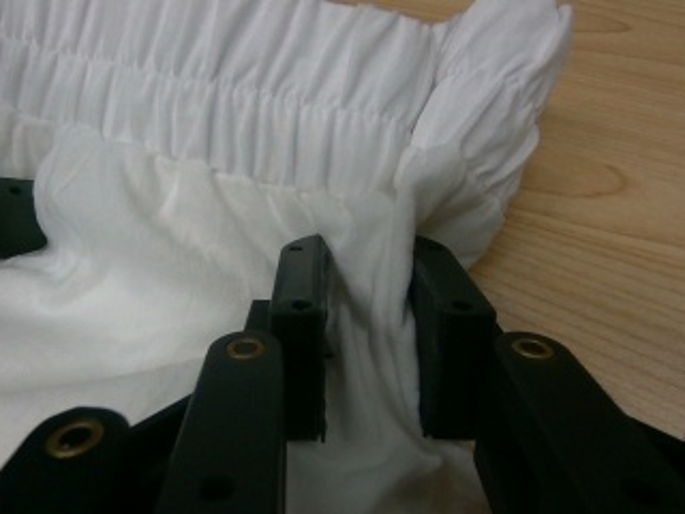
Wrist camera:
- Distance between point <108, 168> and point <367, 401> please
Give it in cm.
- 10.7 centimetres.
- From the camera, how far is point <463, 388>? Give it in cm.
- 7.4 centimetres.
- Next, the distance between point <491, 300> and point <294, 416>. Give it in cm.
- 6.0 centimetres.
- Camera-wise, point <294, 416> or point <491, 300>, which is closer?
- Point <294, 416>.
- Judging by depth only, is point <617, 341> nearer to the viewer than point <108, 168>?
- Yes.
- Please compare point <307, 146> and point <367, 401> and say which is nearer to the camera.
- Point <367, 401>.
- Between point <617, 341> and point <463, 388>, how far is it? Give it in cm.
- 5.2 centimetres.
